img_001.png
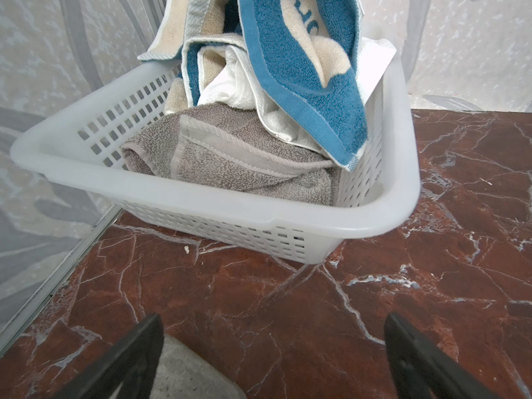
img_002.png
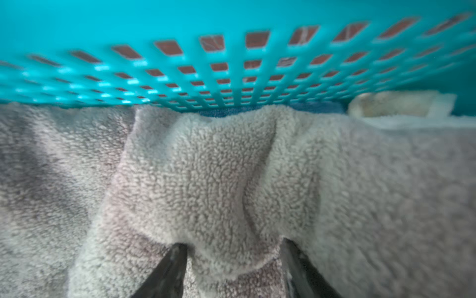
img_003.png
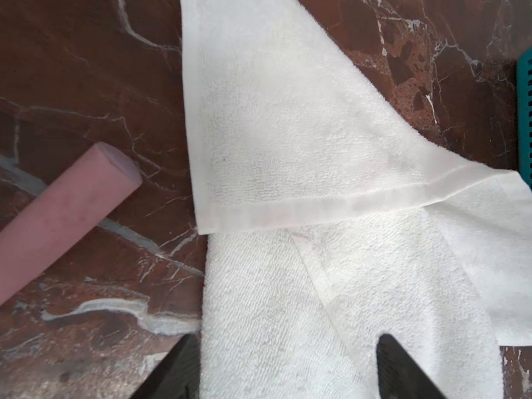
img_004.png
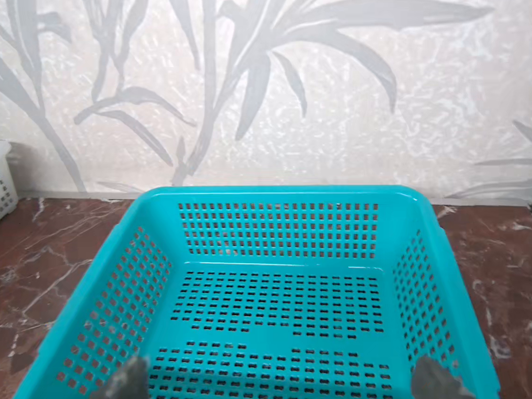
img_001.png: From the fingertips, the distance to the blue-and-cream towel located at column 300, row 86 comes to 15.9cm.
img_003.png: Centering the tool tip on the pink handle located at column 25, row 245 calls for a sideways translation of 10.7cm to the left.
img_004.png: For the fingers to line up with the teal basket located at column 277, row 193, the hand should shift 0.4cm to the right.
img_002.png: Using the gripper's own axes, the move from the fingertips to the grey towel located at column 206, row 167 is 1.4cm to the left, 3.5cm up and 2.1cm forward.
